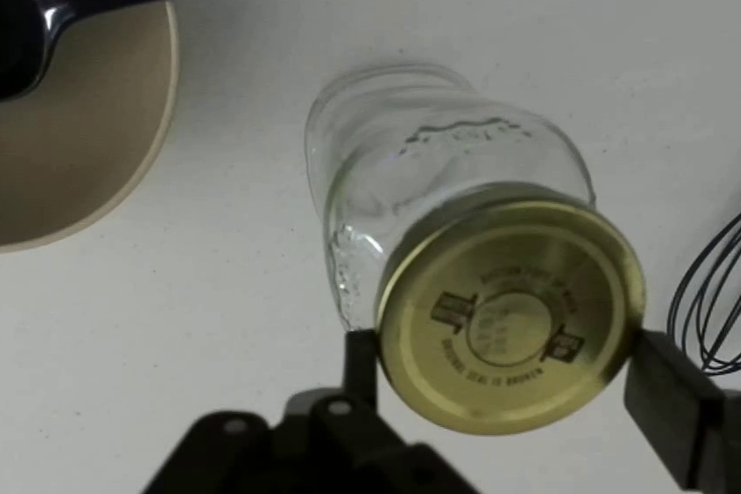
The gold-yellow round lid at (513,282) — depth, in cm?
15.6
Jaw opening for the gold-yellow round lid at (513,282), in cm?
6.6
